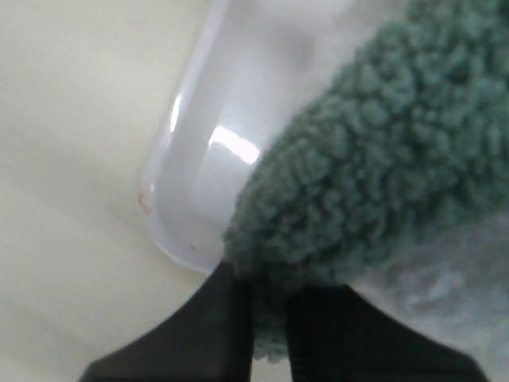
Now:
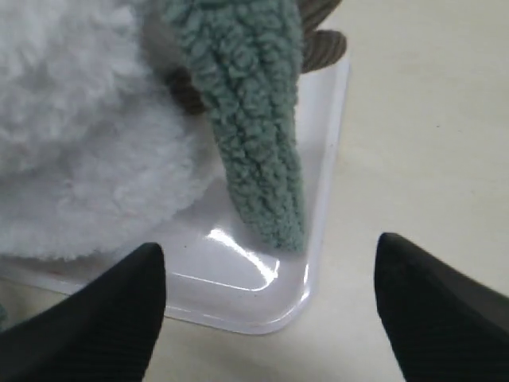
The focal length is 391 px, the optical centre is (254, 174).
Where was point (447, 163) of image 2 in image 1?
out of view
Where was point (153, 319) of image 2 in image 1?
on the gripper
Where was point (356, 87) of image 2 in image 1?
out of view
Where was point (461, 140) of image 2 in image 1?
out of view
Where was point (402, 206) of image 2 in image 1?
out of view
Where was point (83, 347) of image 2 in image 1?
on the gripper
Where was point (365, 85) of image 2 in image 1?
out of view
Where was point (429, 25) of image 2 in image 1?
out of view
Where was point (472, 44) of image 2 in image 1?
out of view
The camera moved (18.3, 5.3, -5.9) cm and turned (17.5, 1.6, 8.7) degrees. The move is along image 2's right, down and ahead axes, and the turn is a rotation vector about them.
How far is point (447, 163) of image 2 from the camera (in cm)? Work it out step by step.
Match in image 1: out of view, so can't triangulate
Estimated depth ≈ 24.9 cm
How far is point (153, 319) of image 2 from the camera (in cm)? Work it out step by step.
Match in image 1: it moves with the camera, so can't triangulate
Estimated depth ≈ 10.9 cm
